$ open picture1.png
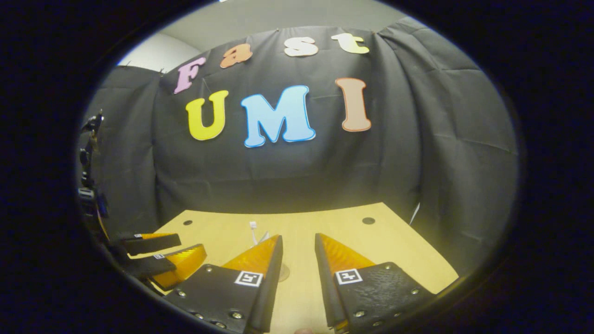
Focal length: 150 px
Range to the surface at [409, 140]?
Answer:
58.3 centimetres
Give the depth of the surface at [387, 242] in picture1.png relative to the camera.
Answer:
38.2 centimetres
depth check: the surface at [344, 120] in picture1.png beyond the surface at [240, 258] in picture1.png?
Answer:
yep
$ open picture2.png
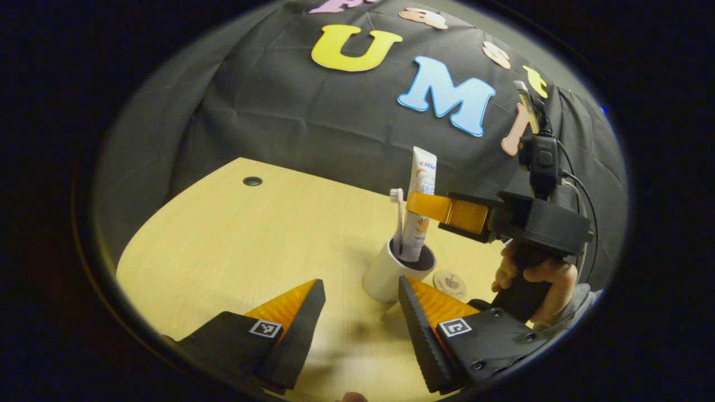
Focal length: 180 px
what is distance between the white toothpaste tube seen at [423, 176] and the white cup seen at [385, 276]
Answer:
17.3 centimetres
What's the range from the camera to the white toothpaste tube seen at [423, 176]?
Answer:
22.3 centimetres
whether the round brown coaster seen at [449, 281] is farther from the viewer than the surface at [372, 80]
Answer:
nope
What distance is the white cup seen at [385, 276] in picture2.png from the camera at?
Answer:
24.9 centimetres
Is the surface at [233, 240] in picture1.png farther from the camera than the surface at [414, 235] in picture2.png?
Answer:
yep
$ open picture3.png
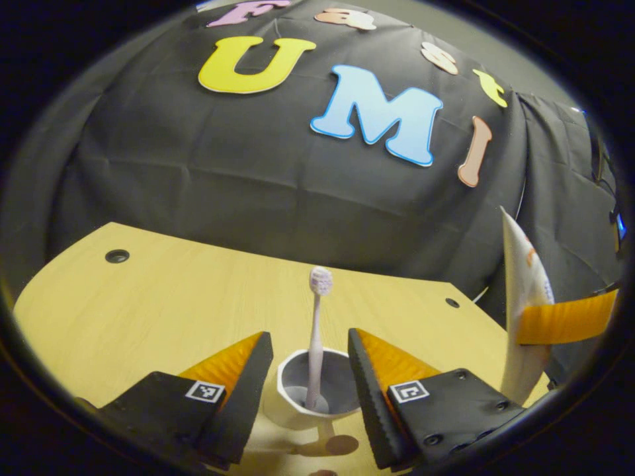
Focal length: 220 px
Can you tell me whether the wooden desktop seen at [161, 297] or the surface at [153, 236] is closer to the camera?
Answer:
the wooden desktop seen at [161, 297]
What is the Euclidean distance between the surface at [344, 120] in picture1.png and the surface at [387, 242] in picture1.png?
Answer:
59.2 centimetres
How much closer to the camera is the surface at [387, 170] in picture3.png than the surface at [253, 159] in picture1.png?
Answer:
13.6 centimetres
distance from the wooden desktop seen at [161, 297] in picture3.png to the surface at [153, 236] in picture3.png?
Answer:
28.3 centimetres
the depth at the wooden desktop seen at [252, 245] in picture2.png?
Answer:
29.3 centimetres
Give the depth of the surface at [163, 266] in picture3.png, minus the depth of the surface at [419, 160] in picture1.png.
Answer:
-24.1 centimetres
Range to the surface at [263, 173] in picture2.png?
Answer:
55.9 centimetres
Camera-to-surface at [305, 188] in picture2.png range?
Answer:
55.9 centimetres
